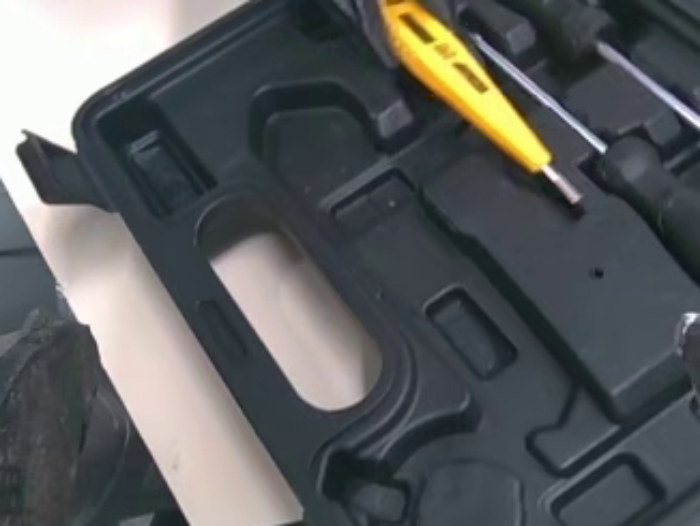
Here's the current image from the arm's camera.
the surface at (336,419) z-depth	0.227 m
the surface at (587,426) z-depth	0.225 m
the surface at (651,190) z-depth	0.249 m
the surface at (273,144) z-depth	0.297 m
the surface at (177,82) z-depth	0.309 m
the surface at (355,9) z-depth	0.277 m
